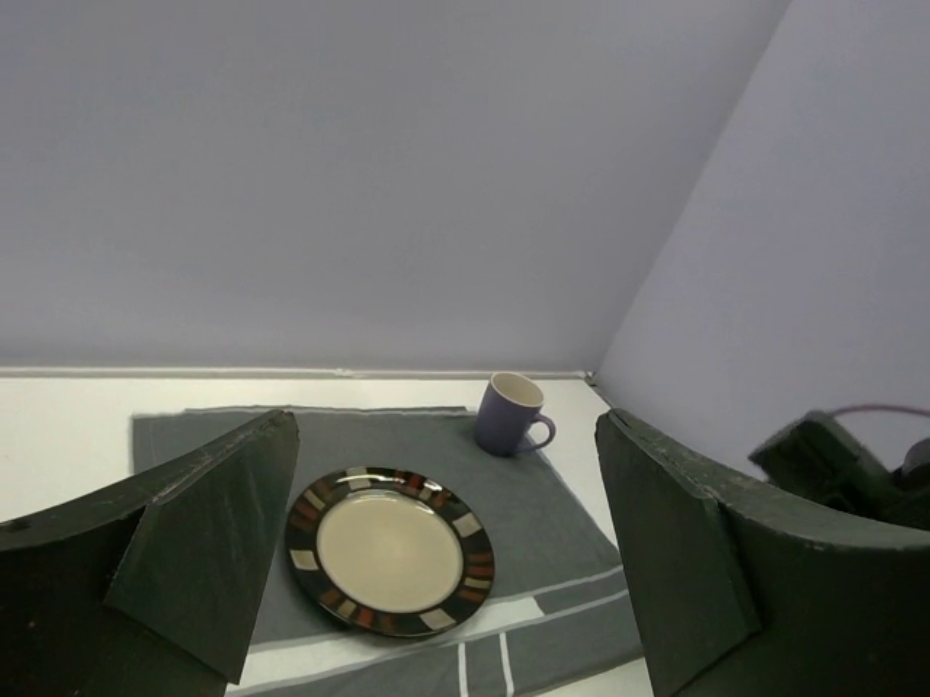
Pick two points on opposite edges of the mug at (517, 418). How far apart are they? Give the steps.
Actual size ≈ 11.3 cm
Opposite edges: (505, 455), (530, 380)
Size in pixels = √((530 - 505)² + (455 - 380)²) = 79 px
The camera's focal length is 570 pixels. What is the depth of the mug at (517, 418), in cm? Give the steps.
Depth = focal length · actual size / size in pixels = 570 · 11.3 / 79 = 81.5 cm
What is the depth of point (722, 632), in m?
0.079
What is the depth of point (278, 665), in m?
0.467
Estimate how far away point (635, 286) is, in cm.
109.1
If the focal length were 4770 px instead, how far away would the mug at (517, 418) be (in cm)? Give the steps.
Depth = focal length · actual size / size in pixels = 4770 · 11.3 / 79 = 682.3 cm
